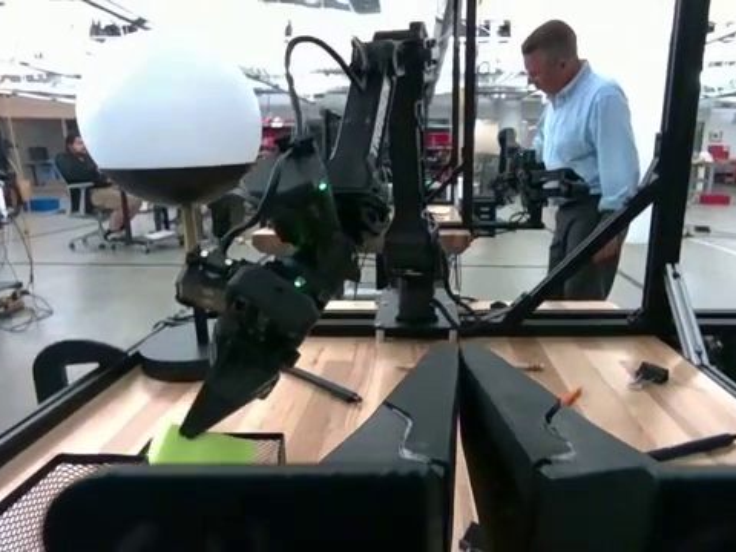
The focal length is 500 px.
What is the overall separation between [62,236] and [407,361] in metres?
5.910

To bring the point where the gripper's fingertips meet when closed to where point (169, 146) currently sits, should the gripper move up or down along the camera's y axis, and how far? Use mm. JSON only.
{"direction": "up", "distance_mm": 161}

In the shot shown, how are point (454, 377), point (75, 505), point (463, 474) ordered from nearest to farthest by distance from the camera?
point (75, 505)
point (454, 377)
point (463, 474)

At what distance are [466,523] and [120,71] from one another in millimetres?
557

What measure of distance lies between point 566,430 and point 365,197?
1.202 ft

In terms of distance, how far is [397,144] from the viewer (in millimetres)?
642

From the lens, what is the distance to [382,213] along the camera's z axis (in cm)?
42.4

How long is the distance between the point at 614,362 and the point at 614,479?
0.666 meters

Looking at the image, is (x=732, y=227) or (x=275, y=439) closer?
(x=275, y=439)

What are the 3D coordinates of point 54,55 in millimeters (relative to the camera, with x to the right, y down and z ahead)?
(-2719, -1922, 4628)

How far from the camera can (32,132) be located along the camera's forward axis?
4.973m

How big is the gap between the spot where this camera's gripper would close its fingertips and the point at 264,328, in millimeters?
291

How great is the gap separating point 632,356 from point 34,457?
0.682 m

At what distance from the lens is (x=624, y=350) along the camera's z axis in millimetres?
662

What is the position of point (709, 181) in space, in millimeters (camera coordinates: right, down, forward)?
(3275, -908, 4432)

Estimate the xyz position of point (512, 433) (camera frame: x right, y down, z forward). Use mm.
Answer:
(19, 21, 65)

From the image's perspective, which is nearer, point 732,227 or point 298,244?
point 298,244

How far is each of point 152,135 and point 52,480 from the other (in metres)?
0.383

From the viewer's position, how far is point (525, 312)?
0.733 meters

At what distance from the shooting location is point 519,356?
0.662m

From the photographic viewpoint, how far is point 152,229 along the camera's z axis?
561.7 cm

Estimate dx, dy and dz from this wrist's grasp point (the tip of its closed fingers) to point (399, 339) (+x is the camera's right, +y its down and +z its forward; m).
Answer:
(0.027, 0.075, 0.629)

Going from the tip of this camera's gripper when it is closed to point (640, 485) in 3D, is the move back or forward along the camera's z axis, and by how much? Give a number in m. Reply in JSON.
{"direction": "back", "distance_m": 0.072}

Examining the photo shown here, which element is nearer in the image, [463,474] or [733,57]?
[463,474]

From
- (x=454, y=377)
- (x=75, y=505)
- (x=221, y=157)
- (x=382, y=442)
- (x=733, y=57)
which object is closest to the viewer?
(x=75, y=505)

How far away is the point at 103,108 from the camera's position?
1.814 ft

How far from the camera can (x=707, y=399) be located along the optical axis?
518 millimetres
